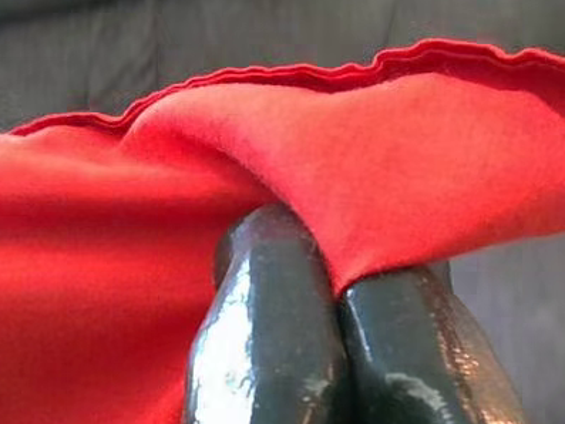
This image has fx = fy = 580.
[request] Would you say pixel (372, 175) sits under 1 inch away from the camera? True or false?
[reply] false
[request] Would you say pixel (160, 211) sits under 2 inches away from the camera? True or false?
[reply] false
[request] Would you say pixel (138, 33) sits under 20 inches away from the camera? True or false?
[reply] false
[request] Would you say pixel (187, 110) sits under 8 inches away from the camera? True or false?
[reply] true
[request] Would you say pixel (187, 184) sits under 5 inches away from the camera? True or false?
[reply] true
[request] Would you say pixel (480, 191) sits under 5 inches away from the camera? True or false?
[reply] true
